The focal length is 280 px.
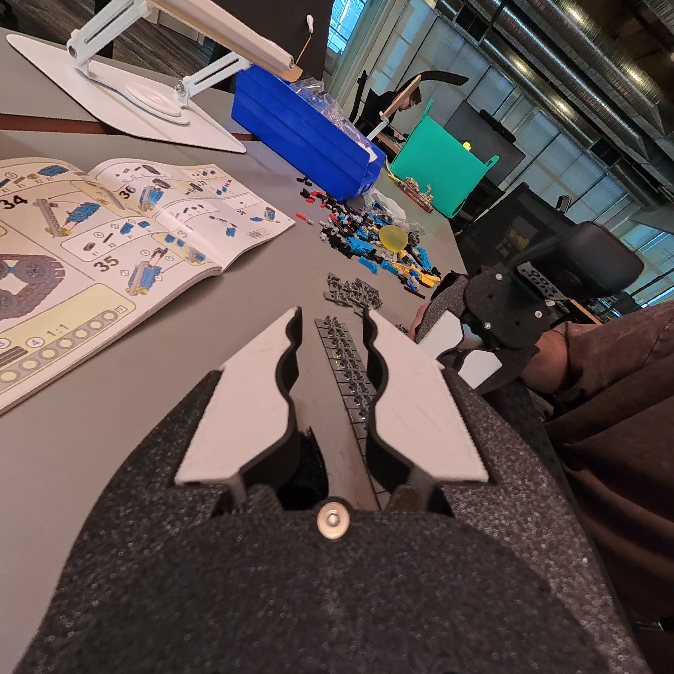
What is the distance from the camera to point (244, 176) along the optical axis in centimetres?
40.2

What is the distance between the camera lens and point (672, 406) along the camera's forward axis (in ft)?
0.958

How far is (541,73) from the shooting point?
15.945 feet

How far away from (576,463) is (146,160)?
0.588 meters

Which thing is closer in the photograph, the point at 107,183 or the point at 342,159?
the point at 107,183

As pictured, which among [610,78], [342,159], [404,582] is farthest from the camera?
[610,78]

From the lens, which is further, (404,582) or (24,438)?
(24,438)

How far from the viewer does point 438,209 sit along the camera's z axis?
1.419 meters

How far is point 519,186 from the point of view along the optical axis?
1.393 meters

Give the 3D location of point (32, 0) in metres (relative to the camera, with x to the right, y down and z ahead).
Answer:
(-2.066, -2.283, 1.919)

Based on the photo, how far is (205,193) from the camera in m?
0.301

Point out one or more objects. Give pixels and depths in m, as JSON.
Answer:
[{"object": "blue bin", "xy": [302, 131], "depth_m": 0.519}, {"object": "open instruction booklet", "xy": [109, 255], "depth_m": 0.177}, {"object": "strip", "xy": [346, 361], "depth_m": 0.254}, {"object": "brown sleeve", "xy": [601, 401], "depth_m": 0.350}, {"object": "green tub", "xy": [437, 167], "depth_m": 1.323}, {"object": "white stand", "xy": [146, 94], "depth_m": 0.373}]

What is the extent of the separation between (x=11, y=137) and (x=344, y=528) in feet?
1.152

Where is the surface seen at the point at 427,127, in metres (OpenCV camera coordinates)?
(0.407, -0.939, 1.270)

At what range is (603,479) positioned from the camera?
1.063 feet

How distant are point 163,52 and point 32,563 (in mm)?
4328

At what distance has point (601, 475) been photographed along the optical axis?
1.071 feet

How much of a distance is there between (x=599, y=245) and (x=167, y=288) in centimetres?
25.8
